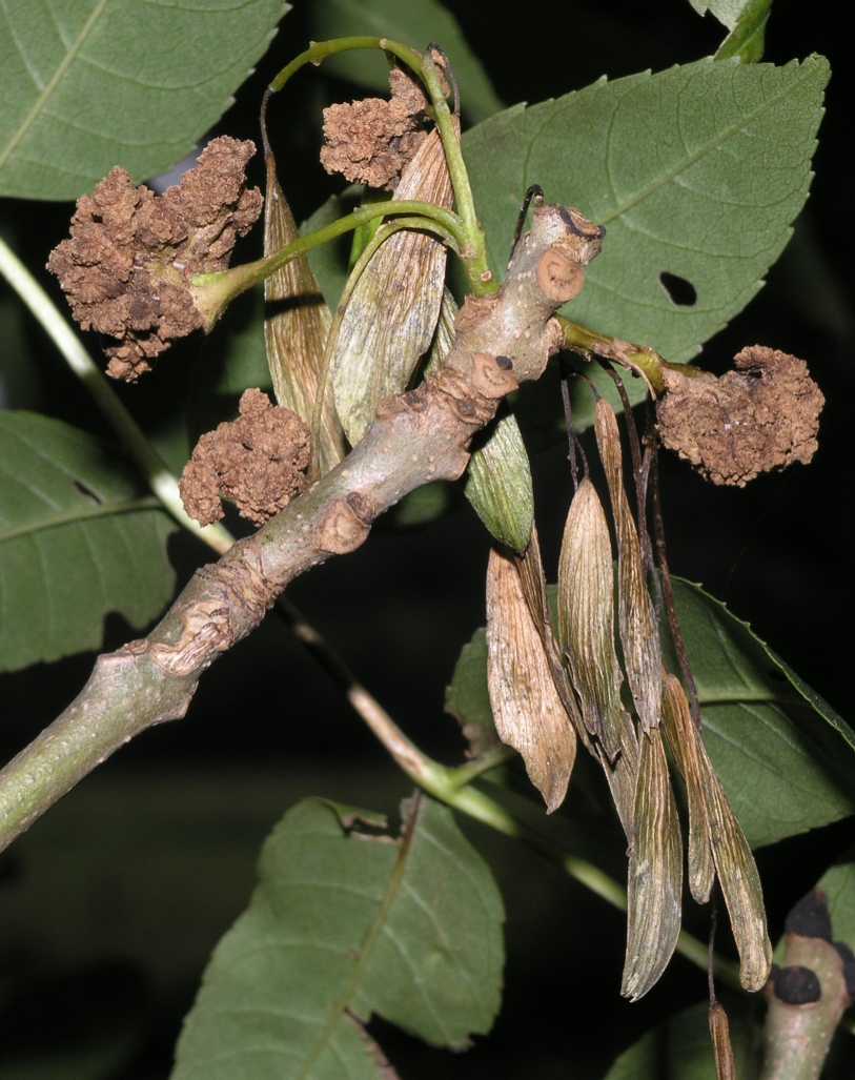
Input: How far off is the forked green stem @ (267, 266) from whoever took this picture in inches? Roughly is fine. Just the number.
Output: 9
Input: In this picture, how far from the camera is the knobby brown growth @ (154, 252) in inches? Roughly is fine. Just the number.
Output: 9
Input: At what distance from the camera does the green stem @ (513, 826) appear in inches? Roughly is fine. Just the number.
Output: 12
